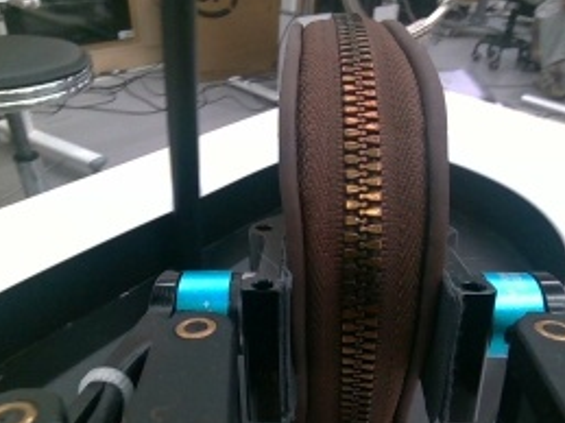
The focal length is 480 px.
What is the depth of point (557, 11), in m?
2.694
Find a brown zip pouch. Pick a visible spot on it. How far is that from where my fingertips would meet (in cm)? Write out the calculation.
Where the fingertips would meet: pixel (348, 284), depth ≈ 11.4 cm
Brown zip pouch: pixel (363, 166), depth ≈ 7.9 cm
Forward = object depth − fingertip depth = 7.9 − 11.4 = -3.5 cm
Right of the fingertips ≈ 0.0 cm
Down from the fingertips ≈ -2.2 cm
Distance = √(forward² + right² + down²) = √((-3.5)² + 0.0² + (-2.2)²) = 4.1 cm
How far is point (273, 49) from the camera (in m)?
2.440
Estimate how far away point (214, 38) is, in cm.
227.3
